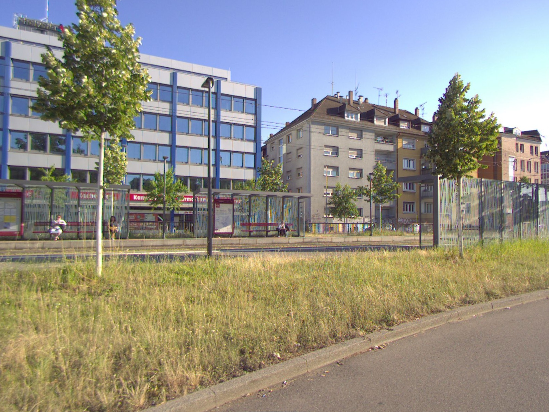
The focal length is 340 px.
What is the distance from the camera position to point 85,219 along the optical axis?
59.3 feet

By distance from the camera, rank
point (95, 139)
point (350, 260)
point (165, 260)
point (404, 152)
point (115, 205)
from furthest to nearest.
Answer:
point (404, 152) > point (115, 205) > point (350, 260) > point (165, 260) > point (95, 139)

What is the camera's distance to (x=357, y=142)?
162 feet

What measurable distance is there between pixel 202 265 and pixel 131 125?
10.3ft

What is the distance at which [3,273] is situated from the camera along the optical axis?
6.03 meters

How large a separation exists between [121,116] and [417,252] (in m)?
8.44

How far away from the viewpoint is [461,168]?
9.97m

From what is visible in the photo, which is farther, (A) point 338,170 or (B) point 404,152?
(B) point 404,152

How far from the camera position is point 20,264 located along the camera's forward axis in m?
7.22

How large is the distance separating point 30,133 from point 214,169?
1850cm

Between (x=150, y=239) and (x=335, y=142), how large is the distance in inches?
1418

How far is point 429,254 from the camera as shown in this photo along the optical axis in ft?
32.5

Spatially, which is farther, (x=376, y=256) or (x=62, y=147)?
(x=62, y=147)

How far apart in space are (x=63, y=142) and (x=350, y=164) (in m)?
35.4

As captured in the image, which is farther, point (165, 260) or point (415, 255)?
point (415, 255)

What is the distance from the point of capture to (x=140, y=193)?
121 feet

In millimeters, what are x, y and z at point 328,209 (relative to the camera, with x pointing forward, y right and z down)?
(43356, 7008, 428)

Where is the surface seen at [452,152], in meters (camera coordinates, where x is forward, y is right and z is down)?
(10.09, 5.31, -1.54)

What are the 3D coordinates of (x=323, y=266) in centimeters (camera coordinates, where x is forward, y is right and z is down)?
(797, 117, 138)

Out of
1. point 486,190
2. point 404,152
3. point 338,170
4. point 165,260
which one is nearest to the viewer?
point 165,260

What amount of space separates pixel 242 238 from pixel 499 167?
5952cm

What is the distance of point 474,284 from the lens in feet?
21.9

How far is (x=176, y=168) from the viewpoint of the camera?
38594 millimetres
